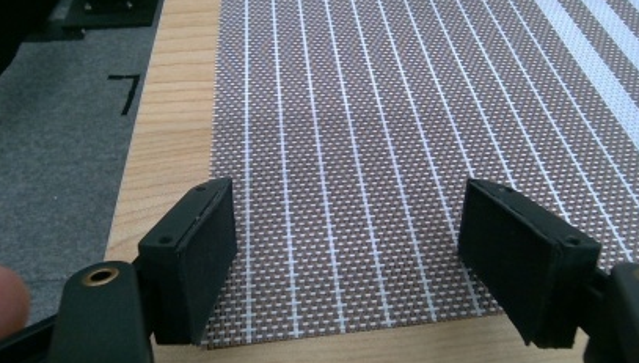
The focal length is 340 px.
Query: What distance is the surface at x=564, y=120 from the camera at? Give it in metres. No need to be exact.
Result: 0.13 m
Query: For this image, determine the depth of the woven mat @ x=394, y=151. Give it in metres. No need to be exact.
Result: 0.12 m
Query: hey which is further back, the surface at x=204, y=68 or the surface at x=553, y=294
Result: The surface at x=204, y=68
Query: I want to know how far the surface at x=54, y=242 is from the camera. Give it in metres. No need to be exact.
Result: 0.77 m
